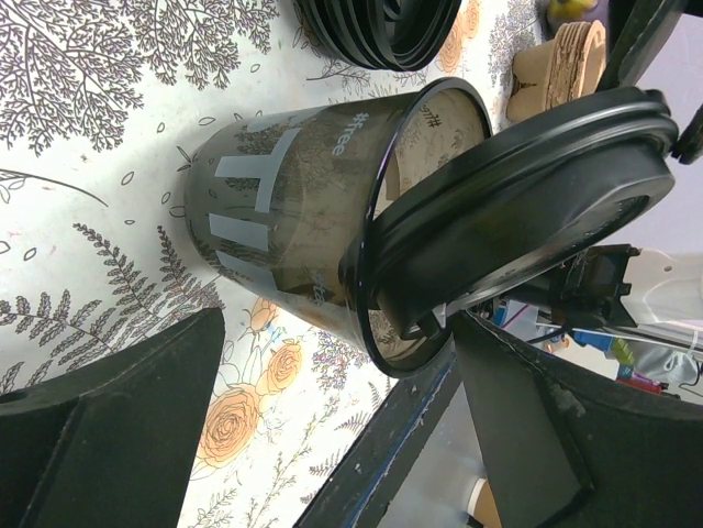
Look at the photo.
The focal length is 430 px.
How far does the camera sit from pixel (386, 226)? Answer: From the viewpoint of this photo, pixel (386, 226) is 0.101m away.
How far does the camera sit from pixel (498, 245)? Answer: From the viewpoint of this photo, pixel (498, 245) is 0.094m away.
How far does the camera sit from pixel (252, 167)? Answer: From the viewpoint of this photo, pixel (252, 167) is 0.130m away.
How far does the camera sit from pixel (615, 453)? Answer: From the viewpoint of this photo, pixel (615, 453) is 0.063m away.
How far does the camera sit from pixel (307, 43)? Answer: From the viewpoint of this photo, pixel (307, 43) is 0.196m away.
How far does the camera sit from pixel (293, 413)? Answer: From the viewpoint of this photo, pixel (293, 413) is 0.250m away.
